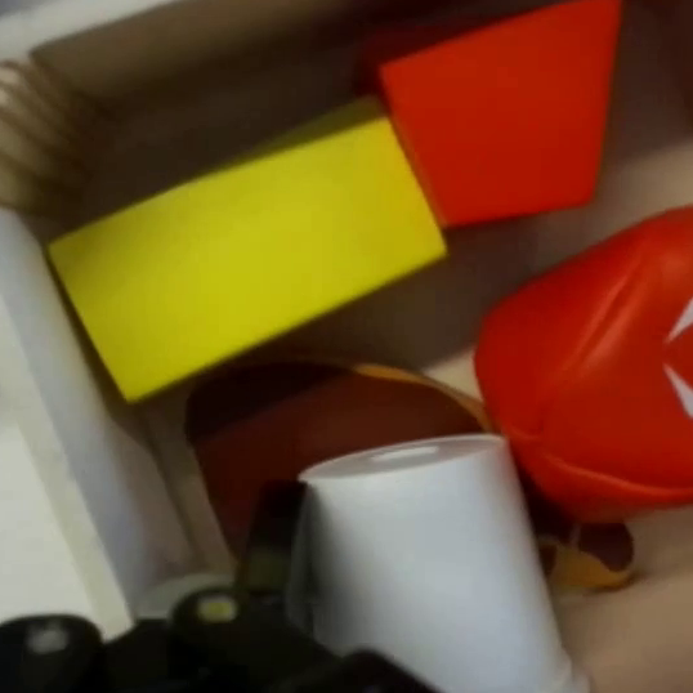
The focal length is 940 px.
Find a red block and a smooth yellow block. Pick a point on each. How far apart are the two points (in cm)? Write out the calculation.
Red block: pixel (496, 95), depth ≈ 15.0 cm
Smooth yellow block: pixel (233, 256), depth ≈ 15.5 cm
Gap across the image ≈ 4.9 cm
Depth gap = 15.5 - 15.0 = 0.5 cm
Distance = √(gap across the image² + depth gap²) = √(4.9² + 0.5²) = 4.9 cm
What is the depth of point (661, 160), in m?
0.188
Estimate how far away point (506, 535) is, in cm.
15.6
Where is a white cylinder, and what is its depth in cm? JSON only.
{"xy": [433, 598], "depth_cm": 14.9}
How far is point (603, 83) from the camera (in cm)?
15.2
